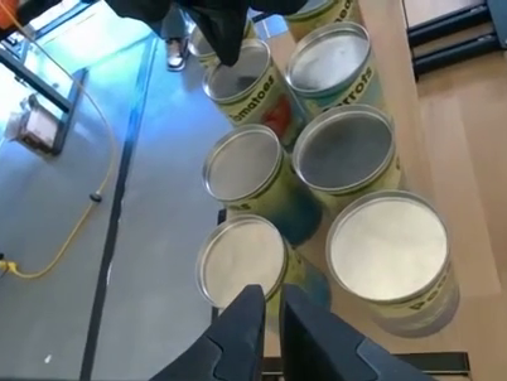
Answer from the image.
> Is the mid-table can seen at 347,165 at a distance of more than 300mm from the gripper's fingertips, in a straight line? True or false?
false
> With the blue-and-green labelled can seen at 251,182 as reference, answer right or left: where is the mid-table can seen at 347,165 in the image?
right
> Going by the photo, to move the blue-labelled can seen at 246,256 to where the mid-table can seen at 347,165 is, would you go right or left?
right
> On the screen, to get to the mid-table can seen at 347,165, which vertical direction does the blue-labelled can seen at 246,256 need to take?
up
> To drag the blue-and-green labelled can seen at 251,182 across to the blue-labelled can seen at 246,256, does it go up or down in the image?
down
